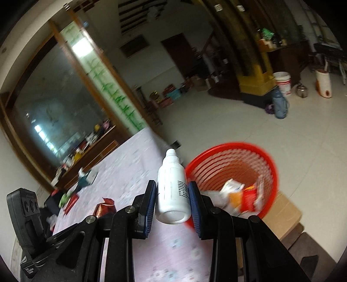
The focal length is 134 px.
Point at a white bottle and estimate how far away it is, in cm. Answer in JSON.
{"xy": [172, 191], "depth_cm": 10.4}
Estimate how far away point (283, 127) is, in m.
1.09
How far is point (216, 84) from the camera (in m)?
2.74
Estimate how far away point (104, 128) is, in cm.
119.9
